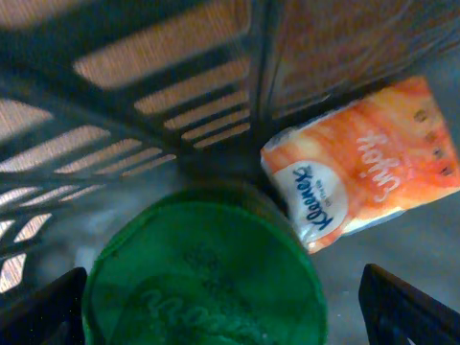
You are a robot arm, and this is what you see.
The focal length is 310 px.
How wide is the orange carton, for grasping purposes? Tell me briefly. Approximately 5.1cm.
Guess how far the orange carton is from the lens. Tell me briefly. 12.9cm.
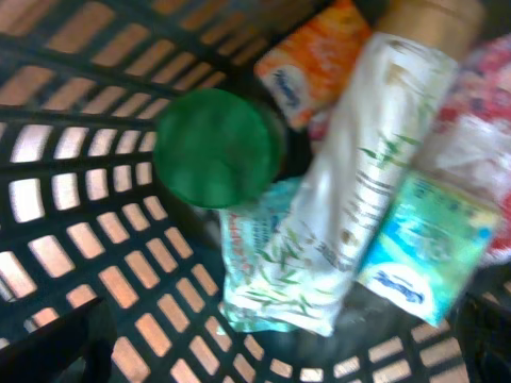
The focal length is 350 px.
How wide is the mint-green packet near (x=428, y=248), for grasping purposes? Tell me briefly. Approximately 4.9cm.
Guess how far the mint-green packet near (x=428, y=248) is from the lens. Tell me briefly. 18.0cm.
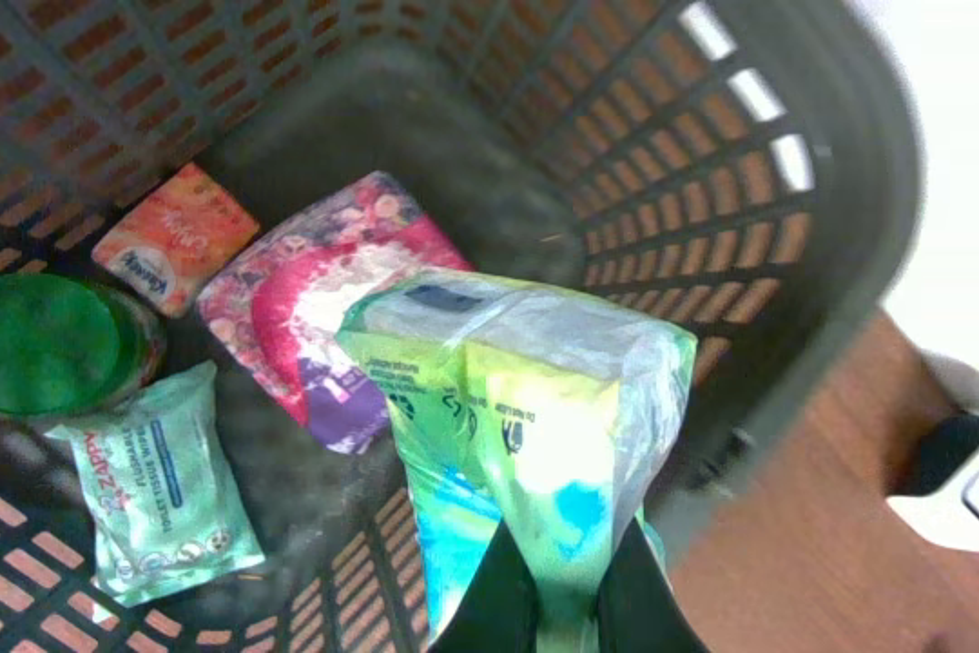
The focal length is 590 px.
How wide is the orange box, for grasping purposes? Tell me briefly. Approximately 7.3cm.
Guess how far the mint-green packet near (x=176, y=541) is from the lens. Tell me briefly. 32.0cm.
